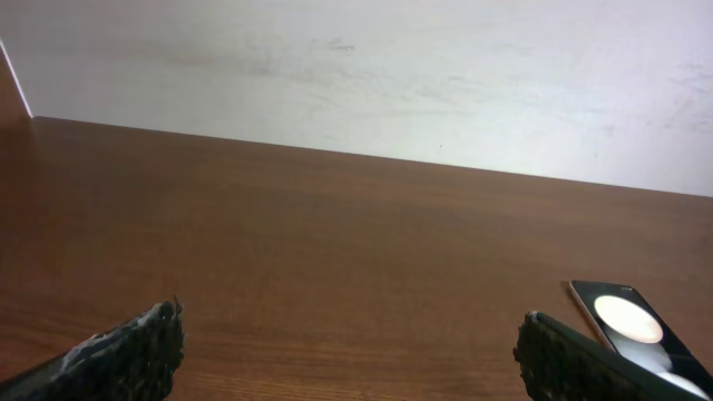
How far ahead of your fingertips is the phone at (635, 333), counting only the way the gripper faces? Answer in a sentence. The phone at (635, 333) lies ahead of the gripper tips, along the gripper axis, by 172 millimeters.
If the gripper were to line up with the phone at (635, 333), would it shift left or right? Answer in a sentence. The side of the gripper that the phone at (635, 333) is on is the right.
